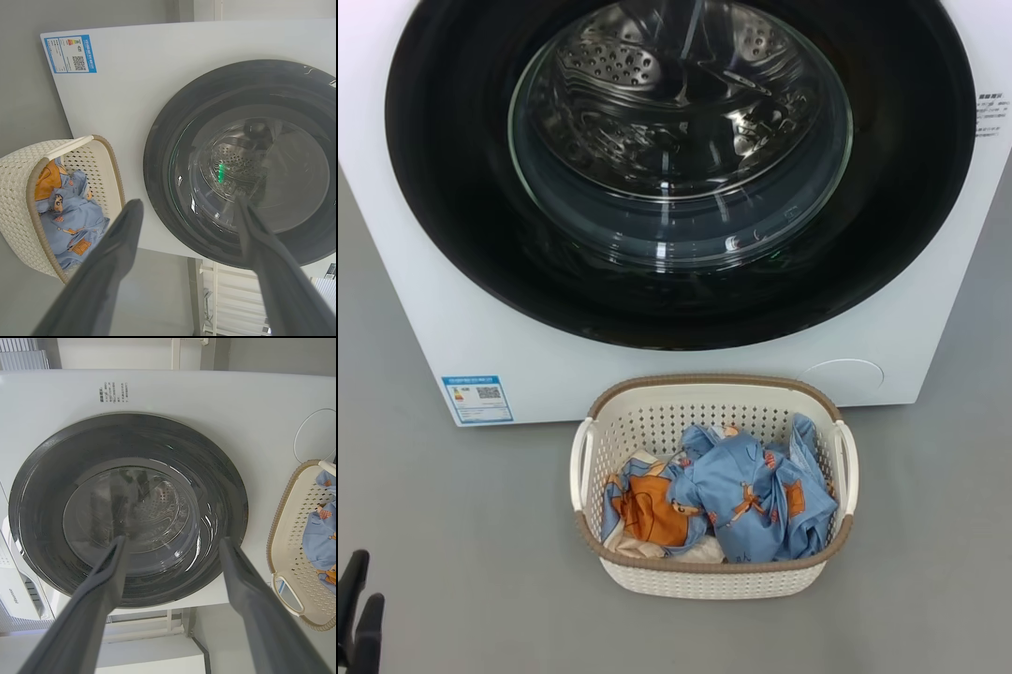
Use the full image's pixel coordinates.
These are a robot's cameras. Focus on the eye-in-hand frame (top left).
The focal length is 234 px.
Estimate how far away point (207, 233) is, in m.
0.56
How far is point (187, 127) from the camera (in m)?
0.44
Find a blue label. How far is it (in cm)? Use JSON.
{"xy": [70, 53], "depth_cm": 44.1}
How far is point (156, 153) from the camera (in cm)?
47.2
